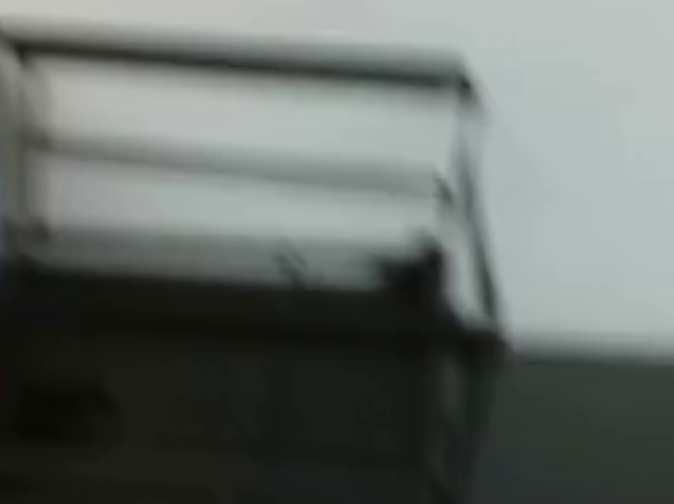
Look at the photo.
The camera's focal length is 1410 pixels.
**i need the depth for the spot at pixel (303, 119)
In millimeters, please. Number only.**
613

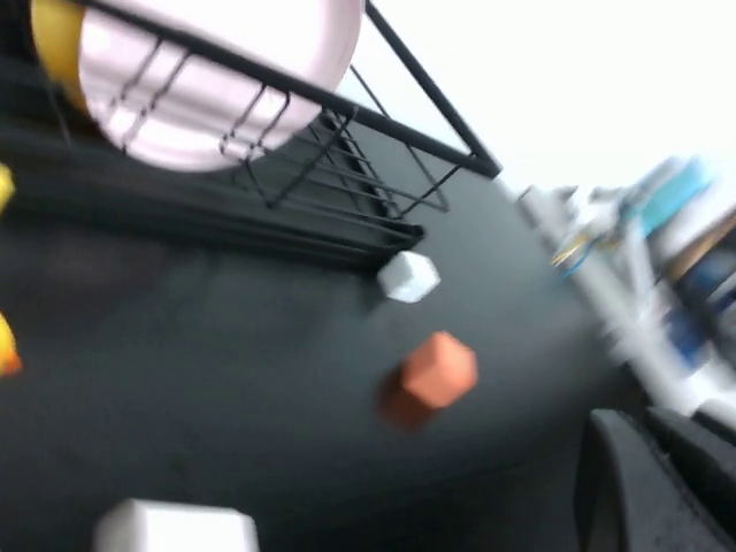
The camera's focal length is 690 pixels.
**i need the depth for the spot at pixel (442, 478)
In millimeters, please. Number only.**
483

